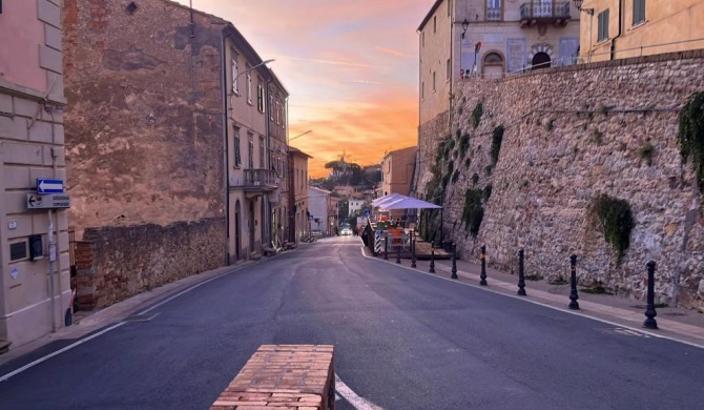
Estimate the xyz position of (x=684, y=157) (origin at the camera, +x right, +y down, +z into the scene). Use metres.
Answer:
(7.51, -1.08, 12.39)

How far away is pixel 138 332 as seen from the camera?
9117mm

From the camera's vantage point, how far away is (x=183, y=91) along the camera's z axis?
22938 millimetres

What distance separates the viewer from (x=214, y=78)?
77.8ft

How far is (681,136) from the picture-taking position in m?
12.5

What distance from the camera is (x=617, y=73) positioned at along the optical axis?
49.9ft

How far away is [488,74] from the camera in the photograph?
36.4 meters

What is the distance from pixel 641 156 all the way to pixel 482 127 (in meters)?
13.1

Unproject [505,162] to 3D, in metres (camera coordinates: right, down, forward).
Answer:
(6.20, -1.71, 22.09)

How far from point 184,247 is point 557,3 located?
30.1 meters

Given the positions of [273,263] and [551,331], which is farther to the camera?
[273,263]

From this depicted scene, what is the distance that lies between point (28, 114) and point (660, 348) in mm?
10597

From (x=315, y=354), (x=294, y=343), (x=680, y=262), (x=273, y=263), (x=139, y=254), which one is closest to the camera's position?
(x=315, y=354)

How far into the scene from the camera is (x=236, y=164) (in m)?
26.6

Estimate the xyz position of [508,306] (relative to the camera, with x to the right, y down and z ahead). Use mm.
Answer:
(3267, 2123, 11492)

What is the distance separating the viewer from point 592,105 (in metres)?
16.1

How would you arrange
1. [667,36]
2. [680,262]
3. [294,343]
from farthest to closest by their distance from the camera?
1. [667,36]
2. [680,262]
3. [294,343]

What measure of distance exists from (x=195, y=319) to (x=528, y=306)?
6.73m

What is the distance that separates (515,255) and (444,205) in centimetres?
1206

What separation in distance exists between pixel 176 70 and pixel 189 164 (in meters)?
4.00

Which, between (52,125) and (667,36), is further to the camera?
(667,36)

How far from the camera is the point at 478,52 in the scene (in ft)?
118
